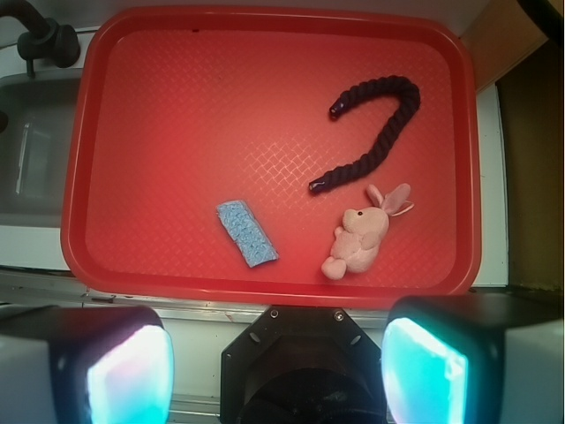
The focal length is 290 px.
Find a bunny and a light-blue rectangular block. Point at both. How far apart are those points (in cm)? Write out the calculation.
Bunny: at (364, 232), depth ≈ 25.8 cm
Light-blue rectangular block: at (246, 232), depth ≈ 26.8 cm
Difference in the image plane ≈ 10.5 cm
Depth difference = 26.8 − 25.8 = 1.0 cm
Distance = √(difference in the image plane² + depth difference²) = √(10.5² + 1.0²) = 10.5 cm
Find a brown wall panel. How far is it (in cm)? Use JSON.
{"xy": [530, 176], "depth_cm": 26.9}
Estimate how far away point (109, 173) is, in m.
0.293
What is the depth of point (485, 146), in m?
0.298
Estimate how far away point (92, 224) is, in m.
0.288
